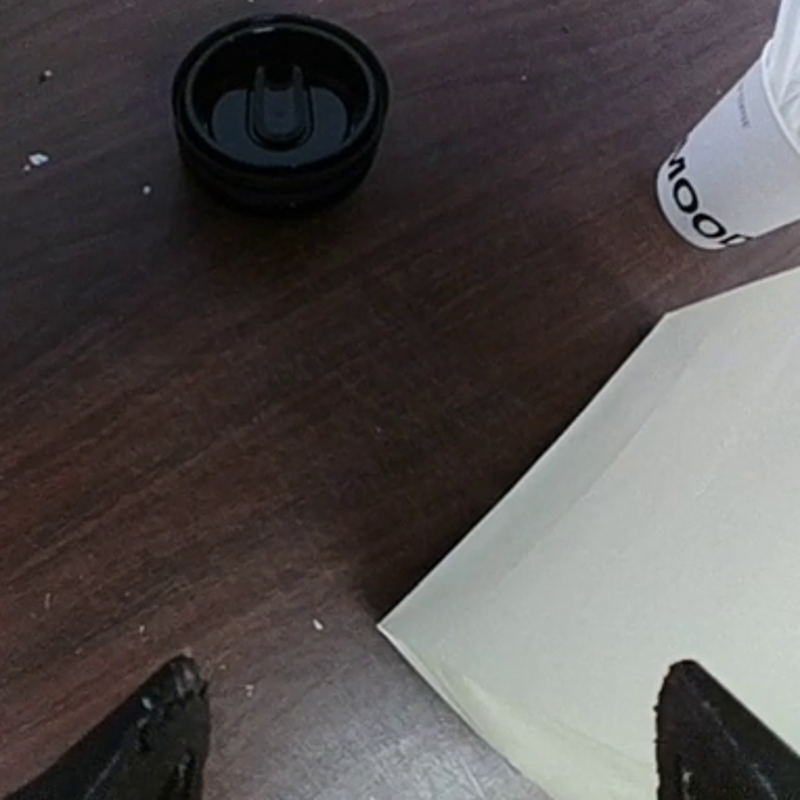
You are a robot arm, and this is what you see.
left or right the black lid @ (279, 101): Left.
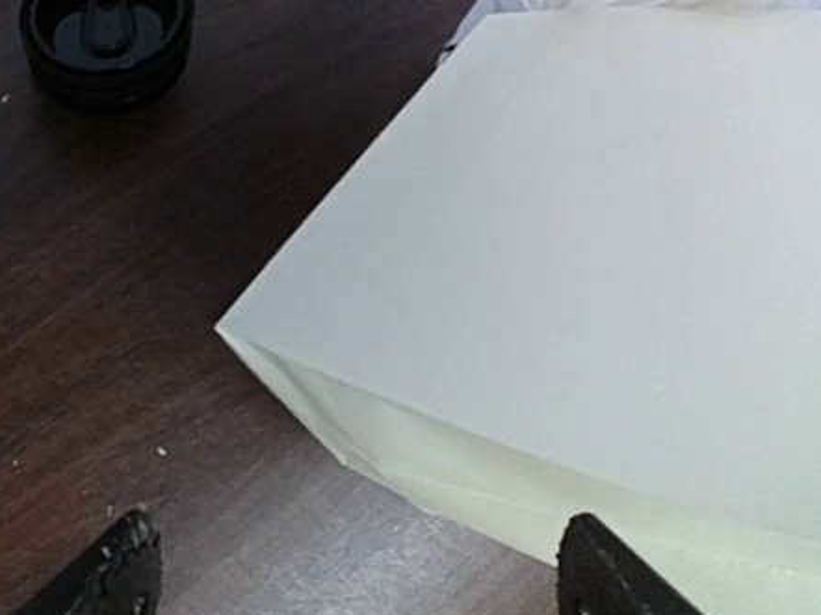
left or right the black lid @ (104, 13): Left.
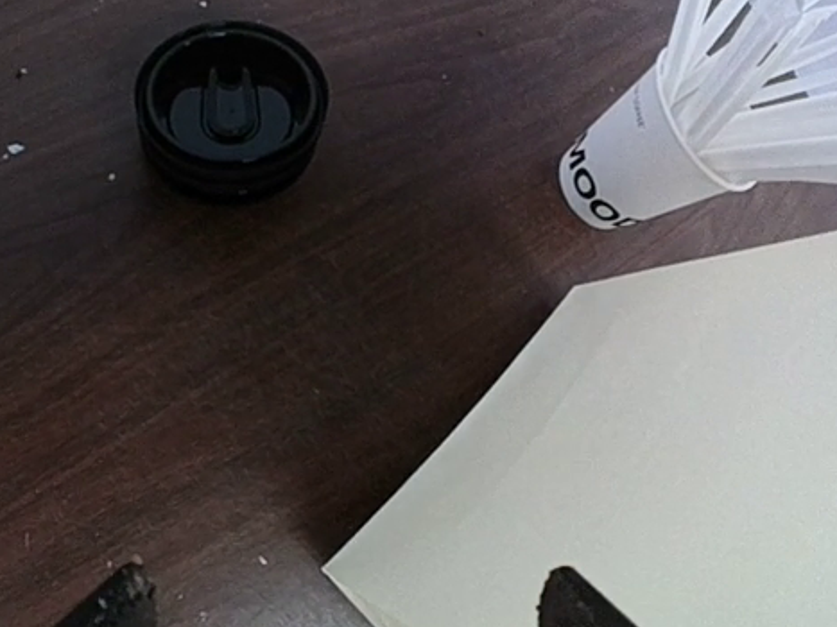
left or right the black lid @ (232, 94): Left.
